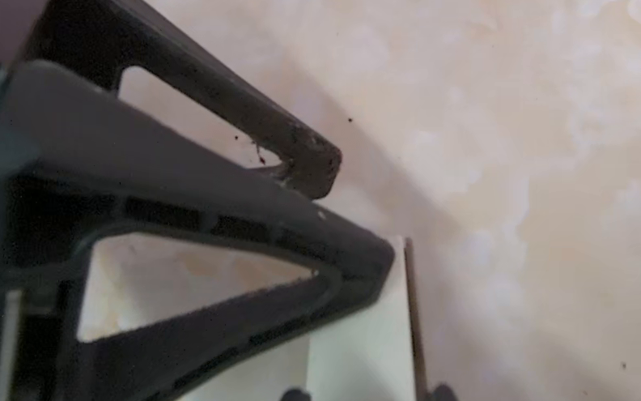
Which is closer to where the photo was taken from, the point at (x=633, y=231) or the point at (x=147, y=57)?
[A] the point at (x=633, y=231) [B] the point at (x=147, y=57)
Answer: B
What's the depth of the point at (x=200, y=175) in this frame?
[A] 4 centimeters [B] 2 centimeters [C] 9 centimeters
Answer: C
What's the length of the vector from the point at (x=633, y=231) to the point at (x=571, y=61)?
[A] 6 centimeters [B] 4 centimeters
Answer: A
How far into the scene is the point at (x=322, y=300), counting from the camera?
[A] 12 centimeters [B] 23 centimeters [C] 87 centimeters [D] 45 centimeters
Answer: A
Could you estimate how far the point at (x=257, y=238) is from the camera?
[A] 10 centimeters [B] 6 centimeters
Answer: A
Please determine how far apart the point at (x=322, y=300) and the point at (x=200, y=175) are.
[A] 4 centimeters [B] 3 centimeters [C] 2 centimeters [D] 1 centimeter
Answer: A
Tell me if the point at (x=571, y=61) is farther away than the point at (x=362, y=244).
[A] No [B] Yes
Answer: B
